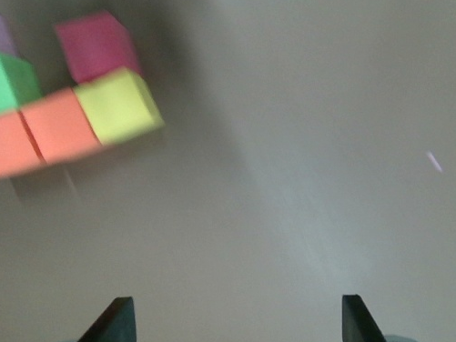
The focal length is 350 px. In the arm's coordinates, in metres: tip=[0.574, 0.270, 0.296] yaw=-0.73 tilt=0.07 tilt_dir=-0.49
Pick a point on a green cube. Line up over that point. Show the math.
Green cube: pixel (2, 79)
Where the gripper would land: (236, 194)
Offset right in the image ≈ -0.243 m
Offset up in the image ≈ 0.140 m
Image right, in the arm's axes = (cos(yaw), sin(yaw)) = (cos(-0.73), sin(-0.73)) = (0.745, -0.667)
Image up, in the arm's axes = (-sin(yaw), cos(yaw)) = (0.667, 0.745)
Move = offset right × image right + offset up × image up = -0.243 × (0.745, -0.667) + 0.140 × (0.667, 0.745) = (-0.088, 0.266) m
New position = tip + move = (0.574, 0.270) + (-0.088, 0.266) = (0.486, 0.536) m
Distance to move = √((-0.088)² + 0.266²) = 0.280 m
Lined up before the move (within 0.02 m)? 0.280 ≥ 0.02, so no
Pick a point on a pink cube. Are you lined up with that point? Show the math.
Pink cube: pixel (97, 43)
Where the gripper would land: (236, 194)
Offset right in the image ≈ -0.144 m
Offset up in the image ≈ 0.177 m
Image right, in the arm's axes = (cos(yaw), sin(yaw)) = (cos(-0.73), sin(-0.73)) = (0.745, -0.667)
Image up, in the arm's axes = (-sin(yaw), cos(yaw)) = (0.667, 0.745)
Move = offset right × image right + offset up × image up = -0.144 × (0.745, -0.667) + 0.177 × (0.667, 0.745) = (0.011, 0.228) m
New position = tip + move = (0.574, 0.270) + (0.011, 0.228) = (0.585, 0.498) m
Distance to move = √(0.011² + 0.228²) = 0.228 m
Lined up (within 0.02 m)? 0.228 ≥ 0.02, so no
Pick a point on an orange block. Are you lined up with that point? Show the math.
Orange block: pixel (56, 120)
Where the gripper would land: (236, 194)
Offset right in the image ≈ -0.188 m
Offset up in the image ≈ 0.096 m
Image right, in the arm's axes = (cos(yaw), sin(yaw)) = (cos(-0.73), sin(-0.73)) = (0.745, -0.667)
Image up, in the arm's axes = (-sin(yaw), cos(yaw)) = (0.667, 0.745)
Move = offset right × image right + offset up × image up = -0.188 × (0.745, -0.667) + 0.096 × (0.667, 0.745) = (-0.076, 0.197) m
New position = tip + move = (0.574, 0.270) + (-0.076, 0.197) = (0.498, 0.467) m
Distance to move = √((-0.076)² + 0.197²) = 0.211 m
Lined up (within 0.02 m)? 0.211 ≥ 0.02, so no
